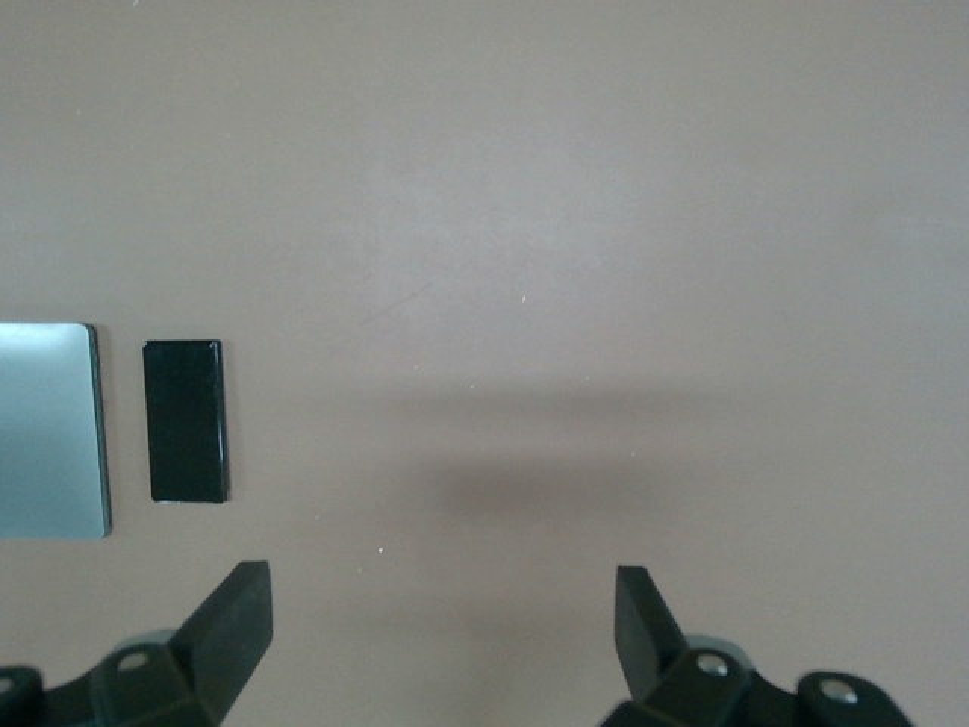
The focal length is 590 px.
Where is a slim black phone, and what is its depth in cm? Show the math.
Location: (183, 370)
Opposite edges: (181, 341), (190, 500)
Span in pixels = sqrt((190 - 181)**2 + (500 - 341)**2) = 159 px
Actual span ~ 15.3 cm
Depth = focal length * actual span / span in pixels = 590 * 15.3 / 159 = 56.8 cm
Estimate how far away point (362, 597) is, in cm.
57.4
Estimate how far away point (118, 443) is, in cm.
56.6
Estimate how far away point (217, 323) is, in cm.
54.9
